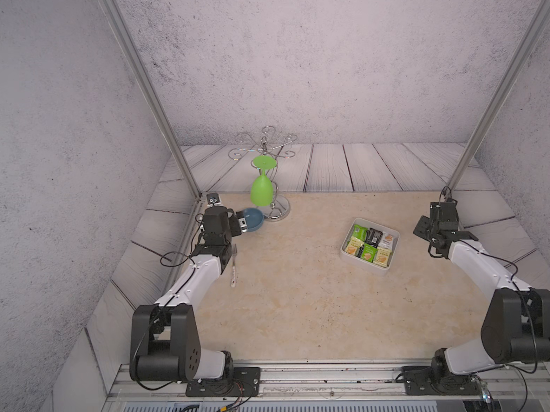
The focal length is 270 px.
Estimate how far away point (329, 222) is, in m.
1.128
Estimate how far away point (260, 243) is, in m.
1.071
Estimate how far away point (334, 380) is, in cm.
76.1
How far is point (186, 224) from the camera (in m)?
1.187
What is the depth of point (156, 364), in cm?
42.5
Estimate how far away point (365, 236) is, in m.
1.064
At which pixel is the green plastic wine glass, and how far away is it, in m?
(261, 192), 0.916 m
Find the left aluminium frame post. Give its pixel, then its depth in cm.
(168, 130), 99.9 cm
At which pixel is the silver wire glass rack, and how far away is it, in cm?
(277, 210), 119.5 cm
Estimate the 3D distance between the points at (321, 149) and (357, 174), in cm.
21.3
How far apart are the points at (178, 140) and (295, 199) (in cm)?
53.6
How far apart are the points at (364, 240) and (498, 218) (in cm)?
48.2
